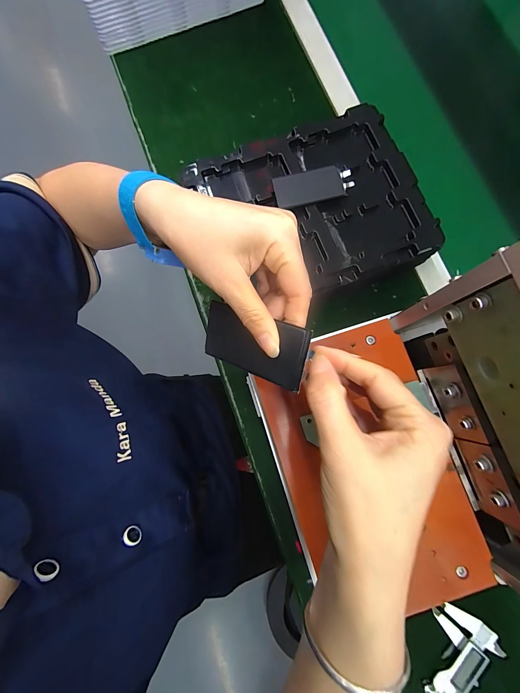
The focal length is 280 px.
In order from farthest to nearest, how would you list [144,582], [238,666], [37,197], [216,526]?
[238,666] → [216,526] → [37,197] → [144,582]

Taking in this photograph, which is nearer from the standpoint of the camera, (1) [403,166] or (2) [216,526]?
(1) [403,166]

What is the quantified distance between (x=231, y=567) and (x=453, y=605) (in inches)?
11.76

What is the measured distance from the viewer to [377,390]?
6.34 inches

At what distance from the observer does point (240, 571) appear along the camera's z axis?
46.9 cm

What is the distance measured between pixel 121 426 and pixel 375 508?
0.173 meters

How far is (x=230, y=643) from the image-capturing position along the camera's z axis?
0.920 meters

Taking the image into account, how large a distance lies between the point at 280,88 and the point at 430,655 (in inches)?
30.68

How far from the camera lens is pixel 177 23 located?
0.458 metres

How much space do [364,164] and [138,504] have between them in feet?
1.455

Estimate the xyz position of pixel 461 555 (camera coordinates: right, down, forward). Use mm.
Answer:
(164, 170, 228)

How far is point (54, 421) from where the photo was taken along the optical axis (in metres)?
0.176

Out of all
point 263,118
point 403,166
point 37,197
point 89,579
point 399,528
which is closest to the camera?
point 399,528

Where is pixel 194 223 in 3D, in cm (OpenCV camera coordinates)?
(-3.9, -7.3, 16.7)

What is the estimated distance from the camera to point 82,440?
18.3 centimetres

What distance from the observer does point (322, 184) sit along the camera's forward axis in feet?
1.146

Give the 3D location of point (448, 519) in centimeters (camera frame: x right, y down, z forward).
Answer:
(15.6, 14.3, 23.2)

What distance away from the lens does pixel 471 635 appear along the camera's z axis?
0.303 m

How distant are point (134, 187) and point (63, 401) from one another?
151 mm

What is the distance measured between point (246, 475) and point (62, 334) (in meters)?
0.461

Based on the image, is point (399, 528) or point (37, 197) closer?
point (399, 528)

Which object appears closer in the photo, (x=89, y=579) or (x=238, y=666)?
(x=89, y=579)

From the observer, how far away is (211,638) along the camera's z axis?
38.18 inches
